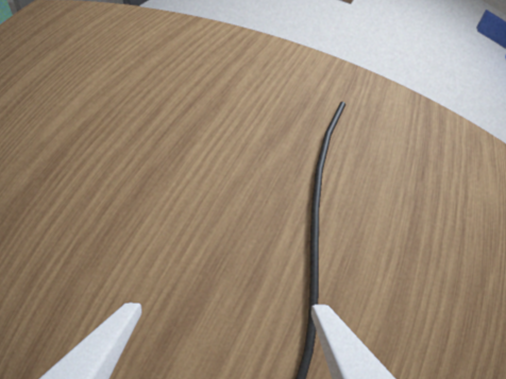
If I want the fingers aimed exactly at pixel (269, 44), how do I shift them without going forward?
1.3 inches to the right and 6.9 inches up to line up with pixel (269, 44).
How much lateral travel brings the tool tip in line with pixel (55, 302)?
From here, 4.6 inches to the left.
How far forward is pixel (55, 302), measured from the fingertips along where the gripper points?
About 2.0 inches along the axis.
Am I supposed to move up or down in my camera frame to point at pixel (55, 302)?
It has to go down to point at pixel (55, 302).
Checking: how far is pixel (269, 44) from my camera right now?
Depth: 12.5 inches.
